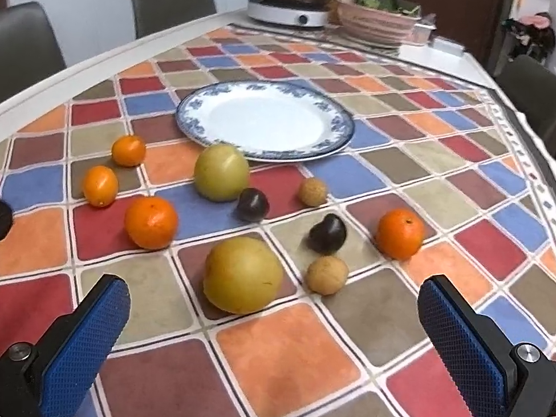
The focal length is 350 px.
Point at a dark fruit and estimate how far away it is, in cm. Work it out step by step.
Pixel: (327, 237)
Endpoints: (313, 248), (343, 223)
Span in the image = sqrt((343 - 313)^2 + (248 - 223)^2) = 39 px
Real span ≈ 3.0 cm
Distance = focal length * real span / span in the image = 350 * 3.0 / 39 = 26.9 cm
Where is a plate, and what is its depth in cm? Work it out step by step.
Pixel: (276, 121)
Endpoints: (175, 116), (354, 126)
Span in the image = sqrt((354 - 175)^2 + (126 - 116)^2) = 179 px
Real span ≈ 21.6 cm
Distance = focal length * real span / span in the image = 350 * 21.6 / 179 = 42.2 cm
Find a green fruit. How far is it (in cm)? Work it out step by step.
Pixel: (244, 272)
Endpoints: (205, 266), (280, 285)
Span in the image = sqrt((280 - 205)^2 + (285 - 266)^2) = 77 px
Real span ≈ 4.5 cm
Distance = focal length * real span / span in the image = 350 * 4.5 / 77 = 20.5 cm
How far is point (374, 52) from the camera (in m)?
0.837
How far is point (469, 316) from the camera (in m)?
0.079
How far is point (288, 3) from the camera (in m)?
0.909
